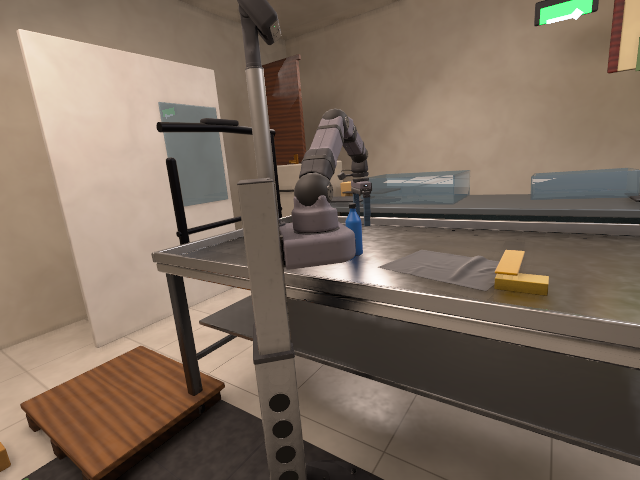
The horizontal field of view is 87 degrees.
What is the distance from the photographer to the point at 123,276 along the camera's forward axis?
2.713 metres

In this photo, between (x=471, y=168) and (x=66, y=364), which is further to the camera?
(x=471, y=168)

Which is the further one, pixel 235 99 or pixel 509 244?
pixel 235 99

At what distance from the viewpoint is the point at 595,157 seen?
136.54 inches

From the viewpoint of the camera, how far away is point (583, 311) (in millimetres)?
822

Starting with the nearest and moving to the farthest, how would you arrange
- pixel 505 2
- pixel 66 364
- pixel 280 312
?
1. pixel 280 312
2. pixel 66 364
3. pixel 505 2

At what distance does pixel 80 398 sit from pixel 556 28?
4963mm

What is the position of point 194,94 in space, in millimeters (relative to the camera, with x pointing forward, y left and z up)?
(3135, 1157, 1341)

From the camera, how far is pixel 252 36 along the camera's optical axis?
95.1 centimetres

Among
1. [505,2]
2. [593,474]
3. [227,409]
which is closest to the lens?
[593,474]

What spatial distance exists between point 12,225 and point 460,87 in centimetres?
462.0

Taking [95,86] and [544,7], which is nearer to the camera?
[95,86]

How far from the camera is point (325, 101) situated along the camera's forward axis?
5.039 metres

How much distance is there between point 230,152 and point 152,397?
131.79 inches

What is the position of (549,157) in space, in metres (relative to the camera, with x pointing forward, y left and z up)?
(3.682, -2.485, 0.893)

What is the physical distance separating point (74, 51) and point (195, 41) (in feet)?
6.209

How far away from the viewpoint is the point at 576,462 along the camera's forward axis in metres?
1.364

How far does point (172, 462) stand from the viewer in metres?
1.508

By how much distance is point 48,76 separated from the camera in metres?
2.238

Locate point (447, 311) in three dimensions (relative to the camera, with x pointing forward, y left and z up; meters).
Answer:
(0.853, -0.320, -0.179)

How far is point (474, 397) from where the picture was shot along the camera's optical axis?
3.548 feet

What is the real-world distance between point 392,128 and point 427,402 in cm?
368.1

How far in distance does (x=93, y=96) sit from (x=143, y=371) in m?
1.963
